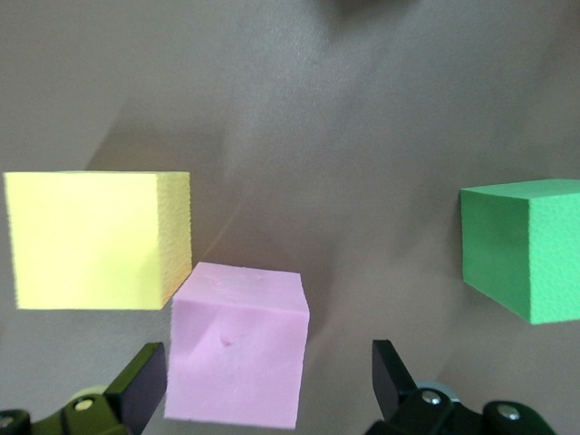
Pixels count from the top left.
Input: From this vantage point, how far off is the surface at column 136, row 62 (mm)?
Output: 194 mm
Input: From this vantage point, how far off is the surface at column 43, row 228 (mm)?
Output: 146 mm
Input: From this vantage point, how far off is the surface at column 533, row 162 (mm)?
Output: 212 mm
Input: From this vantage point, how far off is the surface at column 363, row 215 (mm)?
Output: 212 mm
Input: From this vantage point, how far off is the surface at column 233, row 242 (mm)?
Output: 212 mm
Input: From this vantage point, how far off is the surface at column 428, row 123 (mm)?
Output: 206 mm
